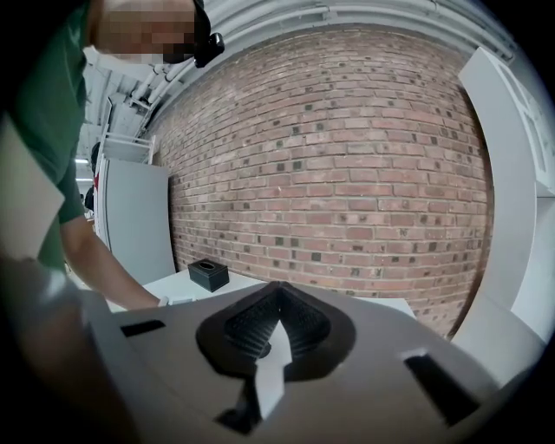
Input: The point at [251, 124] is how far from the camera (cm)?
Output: about 62.9 cm
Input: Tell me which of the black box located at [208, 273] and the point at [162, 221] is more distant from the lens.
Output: the point at [162, 221]
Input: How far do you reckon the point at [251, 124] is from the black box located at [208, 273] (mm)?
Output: about 808 mm
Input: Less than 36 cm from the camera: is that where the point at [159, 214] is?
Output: no
